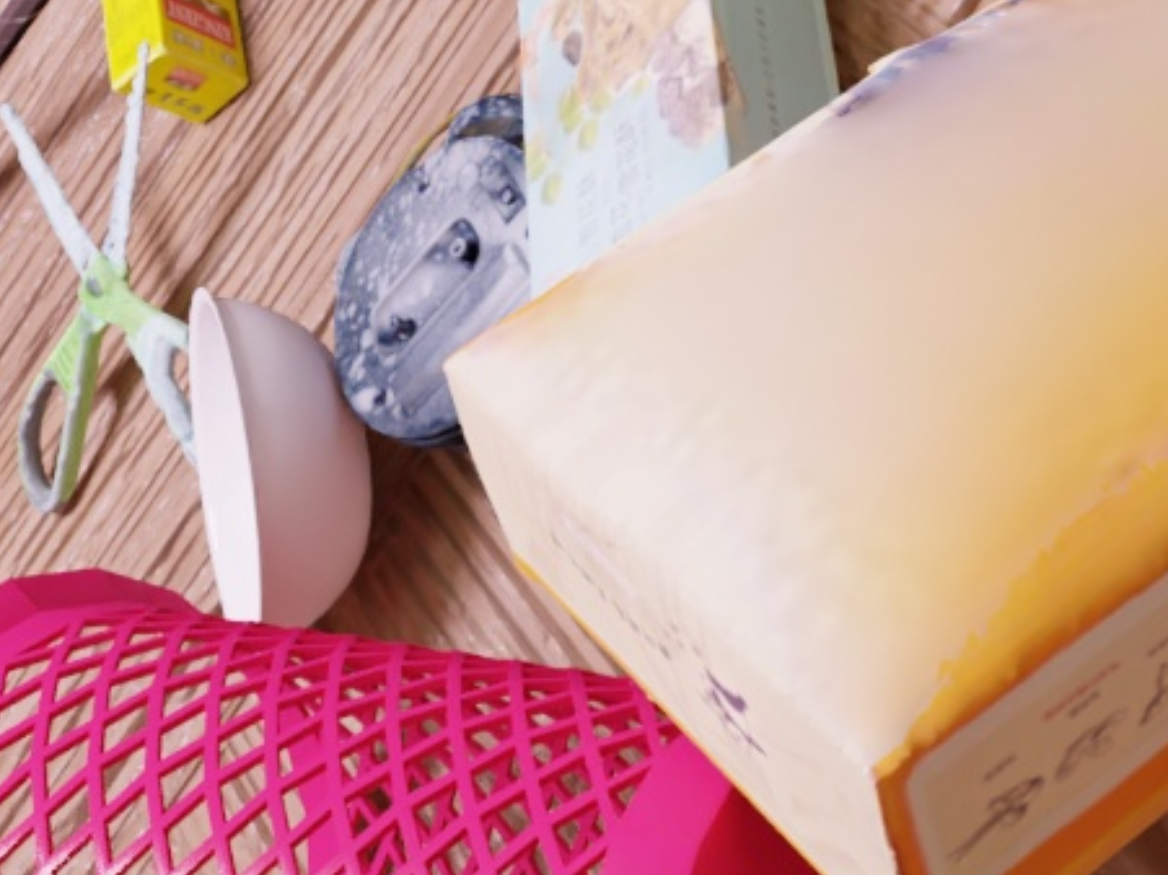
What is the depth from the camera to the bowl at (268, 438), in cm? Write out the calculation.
Opposite edges: (270, 310), (293, 628)
Actual size parallel to the image plane ≈ 9.4 cm
Apparent size = √((293 − 270)² + (628 − 310)²) = 319 px
Focal length ≈ 2380 px
Distance = focal length × actual size ÷ apparent size = 2380 × 9.4 ÷ 319 = 70.1 cm
